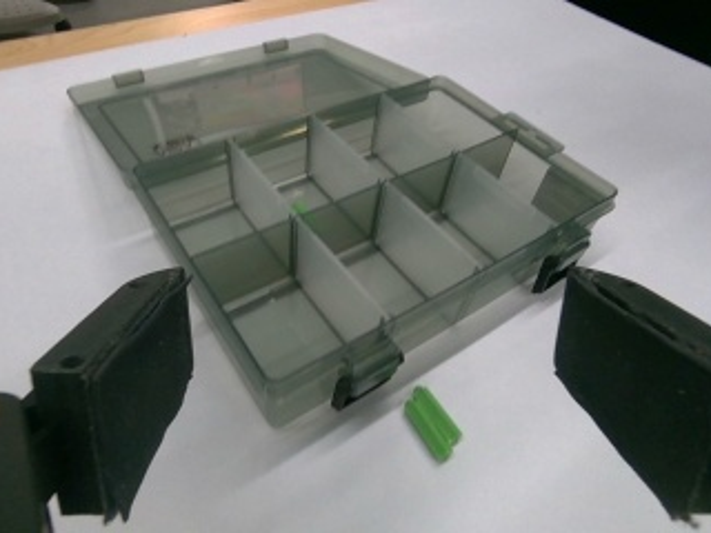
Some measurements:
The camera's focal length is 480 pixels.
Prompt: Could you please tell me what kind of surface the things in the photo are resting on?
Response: They are resting on a flat, white surface.

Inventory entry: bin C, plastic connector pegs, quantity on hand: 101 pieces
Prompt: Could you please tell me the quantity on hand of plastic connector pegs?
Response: 101 pieces

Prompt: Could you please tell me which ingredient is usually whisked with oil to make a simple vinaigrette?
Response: Vinegar

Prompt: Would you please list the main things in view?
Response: There is an open, see-through plastic box with compartments, a small green piece in front of it, and two black gripper fingers.

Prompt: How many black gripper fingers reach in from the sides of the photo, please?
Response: Two gripper fingers.

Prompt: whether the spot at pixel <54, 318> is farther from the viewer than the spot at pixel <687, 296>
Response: No.

